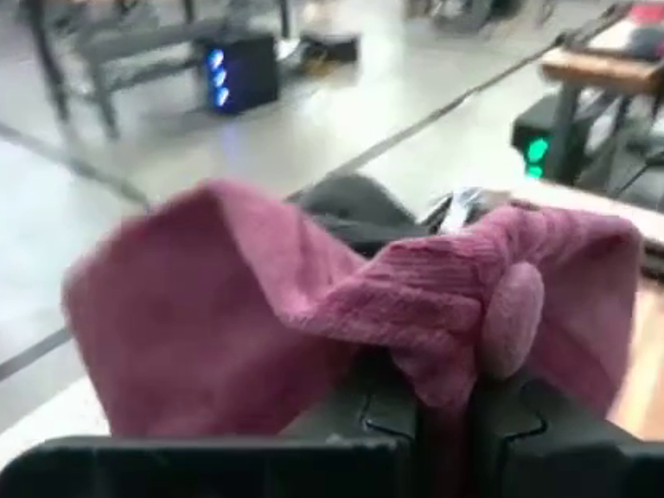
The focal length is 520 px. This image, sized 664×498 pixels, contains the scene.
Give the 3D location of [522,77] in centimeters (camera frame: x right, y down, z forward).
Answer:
(162.8, -146.5, 426.6)

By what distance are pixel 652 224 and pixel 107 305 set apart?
80.4cm

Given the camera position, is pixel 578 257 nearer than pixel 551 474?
No

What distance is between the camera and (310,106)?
3.841 meters

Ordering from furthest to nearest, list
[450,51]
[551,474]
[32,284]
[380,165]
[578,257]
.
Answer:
[450,51], [380,165], [32,284], [578,257], [551,474]

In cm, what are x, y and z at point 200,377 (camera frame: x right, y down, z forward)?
(-2.8, 2.8, 11.4)

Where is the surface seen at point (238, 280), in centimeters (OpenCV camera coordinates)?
(-1.9, 0.6, 10.8)

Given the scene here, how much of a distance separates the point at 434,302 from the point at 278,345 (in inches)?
1.46

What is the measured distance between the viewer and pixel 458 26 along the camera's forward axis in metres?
5.371

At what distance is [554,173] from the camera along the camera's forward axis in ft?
5.825

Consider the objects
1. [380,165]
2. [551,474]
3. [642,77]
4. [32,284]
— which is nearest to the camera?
[551,474]

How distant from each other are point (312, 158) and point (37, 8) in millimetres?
1813

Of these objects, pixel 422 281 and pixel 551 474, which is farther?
pixel 422 281

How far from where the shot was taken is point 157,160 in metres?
3.147

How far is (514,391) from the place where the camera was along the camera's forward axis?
0.222 ft

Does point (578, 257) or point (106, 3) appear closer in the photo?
point (578, 257)

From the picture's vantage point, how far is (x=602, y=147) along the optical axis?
2.342 metres

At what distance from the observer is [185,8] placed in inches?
148.97

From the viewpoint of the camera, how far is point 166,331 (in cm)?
11.7

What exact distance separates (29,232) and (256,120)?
1652 millimetres

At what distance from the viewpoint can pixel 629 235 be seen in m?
0.109

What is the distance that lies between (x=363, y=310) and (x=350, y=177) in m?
0.342

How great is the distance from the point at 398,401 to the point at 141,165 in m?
3.253
